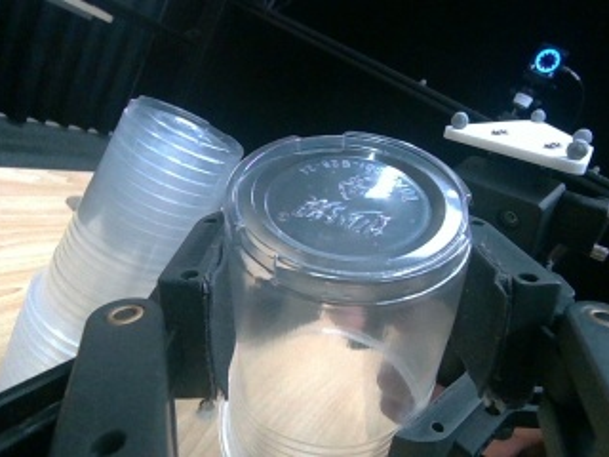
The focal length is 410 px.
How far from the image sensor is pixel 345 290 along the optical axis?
77 millimetres

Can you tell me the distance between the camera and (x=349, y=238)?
84 millimetres

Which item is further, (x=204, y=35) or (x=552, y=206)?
(x=204, y=35)

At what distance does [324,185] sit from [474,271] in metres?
0.038

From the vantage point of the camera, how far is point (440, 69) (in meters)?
0.977

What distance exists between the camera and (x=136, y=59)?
2.471 metres

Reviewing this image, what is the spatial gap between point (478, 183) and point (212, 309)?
14.4cm

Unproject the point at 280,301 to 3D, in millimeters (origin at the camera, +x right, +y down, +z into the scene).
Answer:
(-5, 14, 81)

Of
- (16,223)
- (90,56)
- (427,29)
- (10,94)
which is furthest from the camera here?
(90,56)

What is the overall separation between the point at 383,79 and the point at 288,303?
95.9 cm

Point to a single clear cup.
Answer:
[345,286]

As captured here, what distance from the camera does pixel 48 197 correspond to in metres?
0.436

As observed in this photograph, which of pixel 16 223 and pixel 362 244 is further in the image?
pixel 16 223

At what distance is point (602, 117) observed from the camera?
85.3 cm

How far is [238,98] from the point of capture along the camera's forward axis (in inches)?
43.83

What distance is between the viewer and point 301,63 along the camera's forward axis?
103.1 centimetres

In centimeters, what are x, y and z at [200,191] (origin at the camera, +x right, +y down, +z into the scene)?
(-4.1, -1.5, 16.2)

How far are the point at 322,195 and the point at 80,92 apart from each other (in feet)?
8.731
